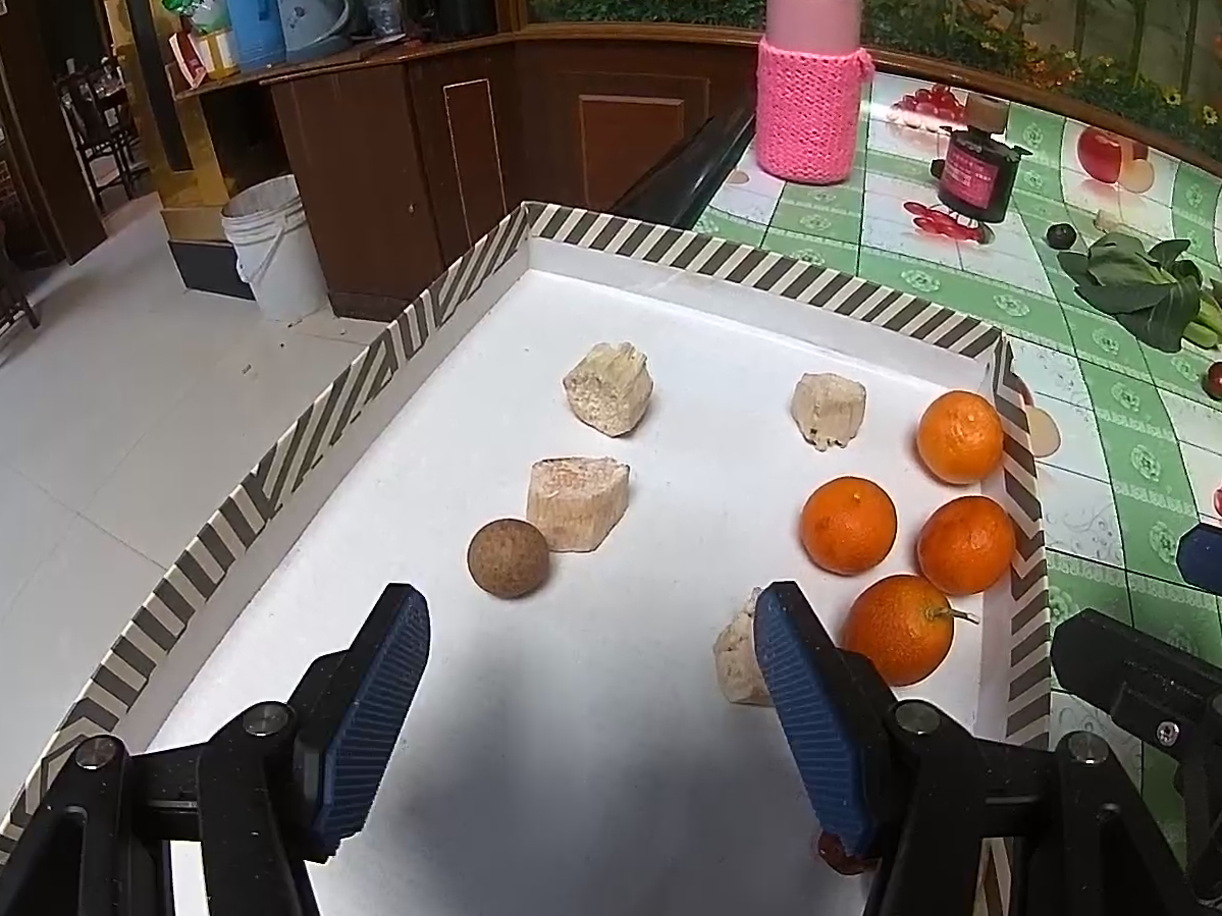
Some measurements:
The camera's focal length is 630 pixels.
Question: Between the pink knit-sleeved flask and the brown ball, which one is actually bigger?
Answer: the pink knit-sleeved flask

Question: Up or down: where is the pink knit-sleeved flask in the image relative to the shallow striped-rim cardboard tray seen at (x=210, y=582)?
Answer: up

Question: Using the shallow striped-rim cardboard tray seen at (x=210, y=582) as the baseline, is the pink knit-sleeved flask closer to the camera or farther from it?
Answer: farther

Question: To reach the pink knit-sleeved flask in this image, which way should the brown ball go vertically?
Answer: up

Question: Which way along the image's horizontal axis does the shallow striped-rim cardboard tray seen at (x=210, y=582) need to go to meet the pink knit-sleeved flask? Reply with left or right.
Answer: right

